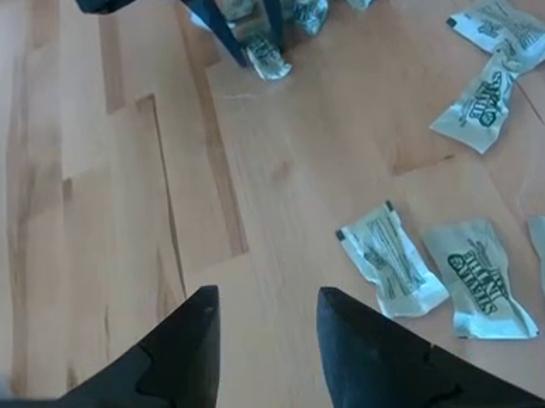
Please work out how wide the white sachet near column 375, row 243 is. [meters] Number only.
0.026
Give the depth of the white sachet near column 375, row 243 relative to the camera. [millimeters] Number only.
234
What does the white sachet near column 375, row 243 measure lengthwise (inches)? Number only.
2.3
